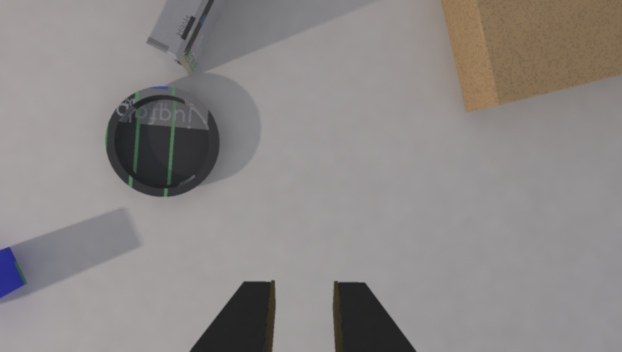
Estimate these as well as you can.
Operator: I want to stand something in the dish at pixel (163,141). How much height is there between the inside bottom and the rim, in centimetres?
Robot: around 0.7 cm
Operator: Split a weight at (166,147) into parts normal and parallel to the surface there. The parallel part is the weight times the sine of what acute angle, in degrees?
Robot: around 0 degrees
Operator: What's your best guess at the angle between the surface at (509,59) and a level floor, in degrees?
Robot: around 0 degrees
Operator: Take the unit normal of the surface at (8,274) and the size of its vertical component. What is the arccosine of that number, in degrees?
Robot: around 90 degrees
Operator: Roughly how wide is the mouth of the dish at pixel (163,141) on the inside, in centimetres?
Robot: around 4.4 cm
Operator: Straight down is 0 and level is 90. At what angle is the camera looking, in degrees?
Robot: around 8 degrees
